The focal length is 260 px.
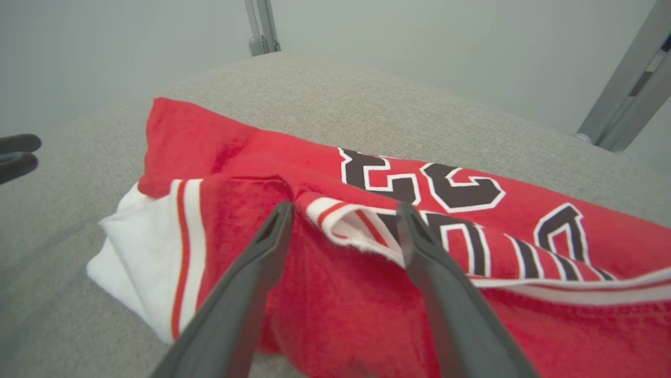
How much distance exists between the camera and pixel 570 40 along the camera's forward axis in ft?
1.293

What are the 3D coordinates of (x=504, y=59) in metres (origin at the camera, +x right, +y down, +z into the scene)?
(0.319, -0.239, 0.474)

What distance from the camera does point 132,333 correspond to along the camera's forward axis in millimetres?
143

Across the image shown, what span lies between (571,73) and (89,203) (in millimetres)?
676

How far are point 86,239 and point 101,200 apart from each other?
0.146 ft

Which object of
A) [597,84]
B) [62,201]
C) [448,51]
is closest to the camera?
[62,201]

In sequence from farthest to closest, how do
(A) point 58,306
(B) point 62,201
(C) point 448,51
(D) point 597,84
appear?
(C) point 448,51
(D) point 597,84
(B) point 62,201
(A) point 58,306

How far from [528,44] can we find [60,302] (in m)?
0.675

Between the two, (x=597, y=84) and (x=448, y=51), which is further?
(x=448, y=51)

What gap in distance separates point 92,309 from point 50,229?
108mm

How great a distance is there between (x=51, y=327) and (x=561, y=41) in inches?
27.04

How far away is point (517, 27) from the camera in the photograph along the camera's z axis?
1.435 ft

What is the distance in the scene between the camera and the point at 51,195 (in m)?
0.239

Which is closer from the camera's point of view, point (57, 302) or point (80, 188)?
point (57, 302)

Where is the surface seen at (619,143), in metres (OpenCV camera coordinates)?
(0.479, -0.073, 0.409)

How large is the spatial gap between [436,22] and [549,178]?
452mm

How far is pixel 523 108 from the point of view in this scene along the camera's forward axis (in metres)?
0.490

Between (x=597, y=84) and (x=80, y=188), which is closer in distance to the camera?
(x=80, y=188)

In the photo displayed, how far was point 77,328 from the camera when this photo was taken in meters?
0.148

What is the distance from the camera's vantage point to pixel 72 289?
0.167 m

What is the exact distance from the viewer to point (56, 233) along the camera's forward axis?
0.203 m

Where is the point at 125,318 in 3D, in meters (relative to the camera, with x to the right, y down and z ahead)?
(-0.126, 0.079, 0.150)

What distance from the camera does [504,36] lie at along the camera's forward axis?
0.458 m
